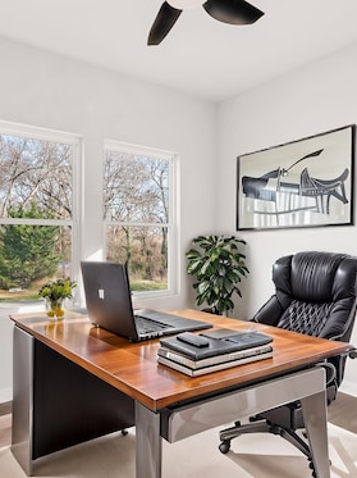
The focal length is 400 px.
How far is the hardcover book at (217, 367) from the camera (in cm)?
131.6
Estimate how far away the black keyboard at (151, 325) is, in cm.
188.7
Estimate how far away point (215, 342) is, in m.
1.389
